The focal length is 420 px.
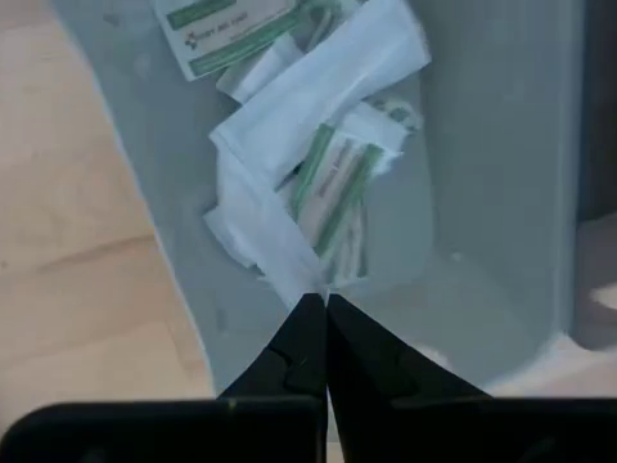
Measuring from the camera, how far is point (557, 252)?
0.518 feet

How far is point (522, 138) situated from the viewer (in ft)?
0.519

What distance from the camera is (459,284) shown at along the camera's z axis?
0.688ft

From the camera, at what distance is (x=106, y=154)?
0.567 ft

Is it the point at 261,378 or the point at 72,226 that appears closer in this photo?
the point at 261,378

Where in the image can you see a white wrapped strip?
[280, 263]

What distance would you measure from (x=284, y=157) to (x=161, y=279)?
0.087 metres

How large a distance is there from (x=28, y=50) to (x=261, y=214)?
10.9cm

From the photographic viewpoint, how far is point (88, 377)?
0.208 meters

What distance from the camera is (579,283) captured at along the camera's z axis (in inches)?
8.33

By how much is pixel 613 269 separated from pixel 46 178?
0.898 feet

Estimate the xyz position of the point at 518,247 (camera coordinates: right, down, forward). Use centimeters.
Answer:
(8.5, 0.7, 17.5)

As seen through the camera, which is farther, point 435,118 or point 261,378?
point 435,118

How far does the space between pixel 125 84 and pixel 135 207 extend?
5.3 cm

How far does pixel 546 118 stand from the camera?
0.146m

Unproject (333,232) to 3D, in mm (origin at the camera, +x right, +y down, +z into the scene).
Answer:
(11, 0, 191)

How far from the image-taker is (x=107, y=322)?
0.200 meters
